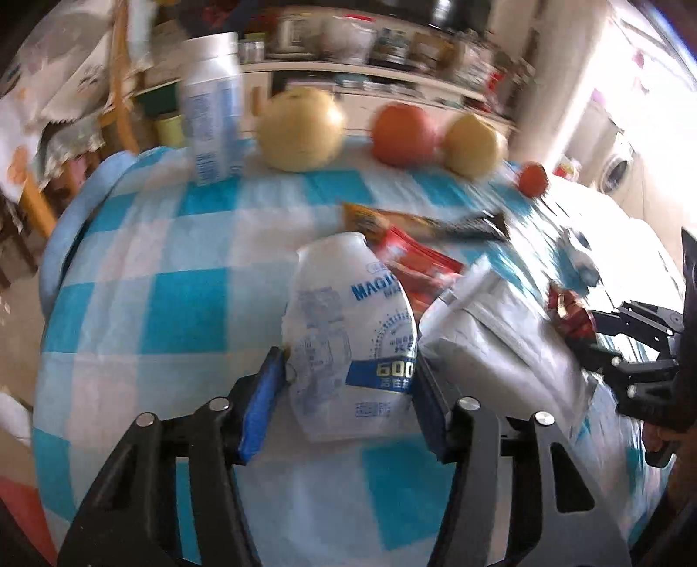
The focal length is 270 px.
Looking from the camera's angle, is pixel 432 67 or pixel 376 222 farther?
pixel 432 67

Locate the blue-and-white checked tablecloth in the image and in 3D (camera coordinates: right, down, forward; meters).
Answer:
[183,305], at (-0.092, 0.012, 0.133)

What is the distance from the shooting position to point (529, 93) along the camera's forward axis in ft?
3.414

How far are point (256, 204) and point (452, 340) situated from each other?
0.166 metres

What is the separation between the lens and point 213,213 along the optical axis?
18.1 cm

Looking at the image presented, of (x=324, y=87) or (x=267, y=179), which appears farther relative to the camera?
(x=324, y=87)

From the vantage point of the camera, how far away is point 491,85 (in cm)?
100.7

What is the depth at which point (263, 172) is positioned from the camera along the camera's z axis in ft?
0.724

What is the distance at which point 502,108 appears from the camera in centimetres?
119.9

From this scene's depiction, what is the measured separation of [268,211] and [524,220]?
26.2 cm

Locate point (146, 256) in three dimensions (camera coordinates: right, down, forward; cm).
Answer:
(-13.9, -2.0, 14.9)

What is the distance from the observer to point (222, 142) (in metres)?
0.180

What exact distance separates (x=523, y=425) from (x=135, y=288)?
0.688ft

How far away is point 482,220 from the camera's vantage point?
195mm

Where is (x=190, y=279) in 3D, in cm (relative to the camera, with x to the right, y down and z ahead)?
(-9.4, -0.3, 14.4)

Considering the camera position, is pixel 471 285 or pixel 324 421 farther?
pixel 471 285

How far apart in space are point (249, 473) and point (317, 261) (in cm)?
9.7

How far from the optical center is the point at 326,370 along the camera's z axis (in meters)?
0.099
